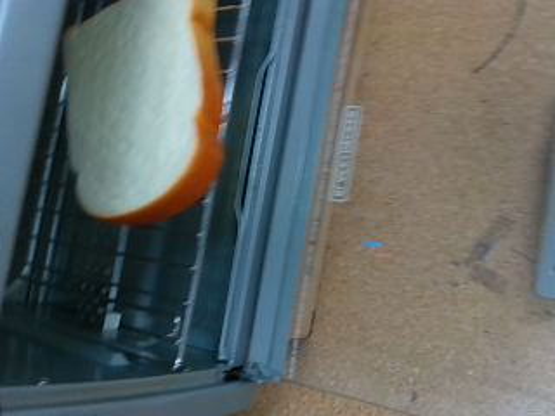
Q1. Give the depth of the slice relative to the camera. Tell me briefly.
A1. The camera is 289 millimetres from the slice.

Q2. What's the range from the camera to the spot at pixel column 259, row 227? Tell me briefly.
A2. Close to 328 millimetres.

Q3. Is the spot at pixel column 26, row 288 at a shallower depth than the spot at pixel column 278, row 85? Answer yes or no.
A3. No

